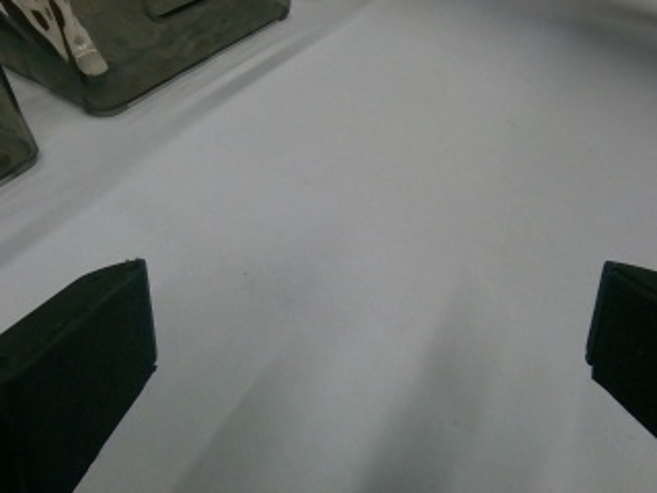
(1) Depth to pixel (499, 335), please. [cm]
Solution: 15.1 cm
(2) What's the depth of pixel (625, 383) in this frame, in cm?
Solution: 7.6 cm
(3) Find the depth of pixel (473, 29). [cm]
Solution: 30.0 cm
